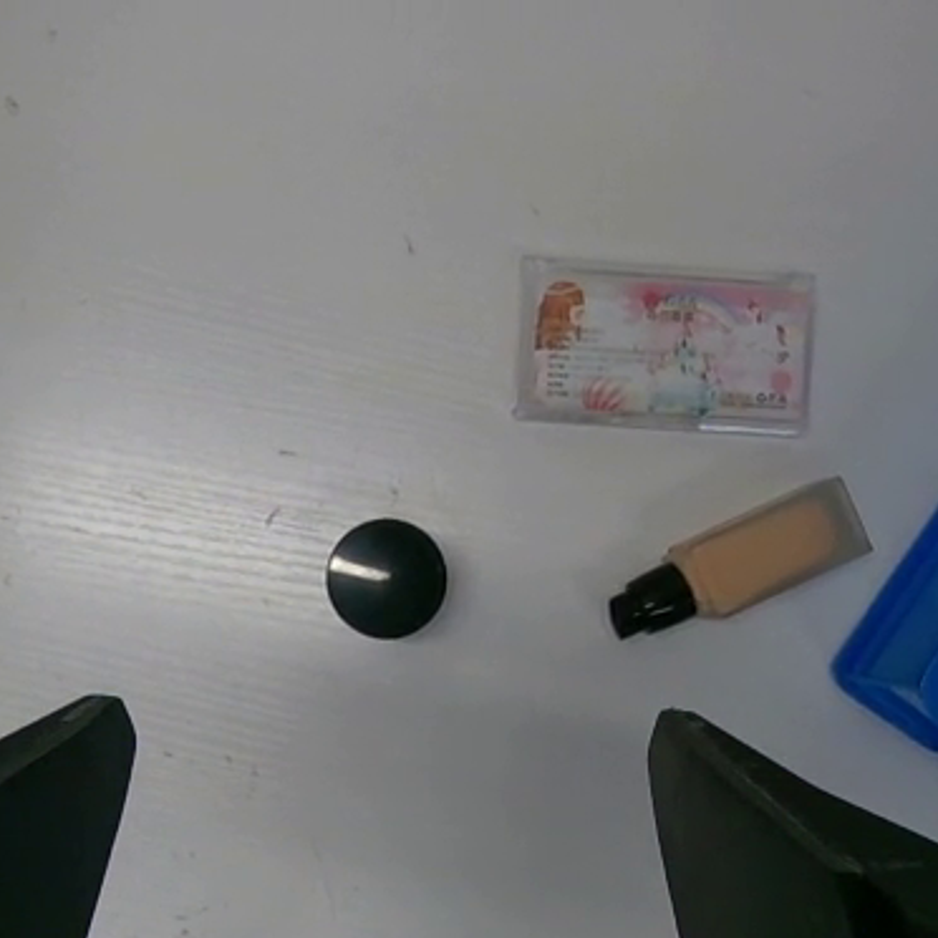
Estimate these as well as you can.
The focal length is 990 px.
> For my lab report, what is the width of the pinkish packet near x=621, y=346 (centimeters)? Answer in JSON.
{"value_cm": 6.2}
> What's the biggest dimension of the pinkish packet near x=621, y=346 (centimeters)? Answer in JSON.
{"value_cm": 11.4}
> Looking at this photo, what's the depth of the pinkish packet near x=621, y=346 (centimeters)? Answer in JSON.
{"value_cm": 39.5}
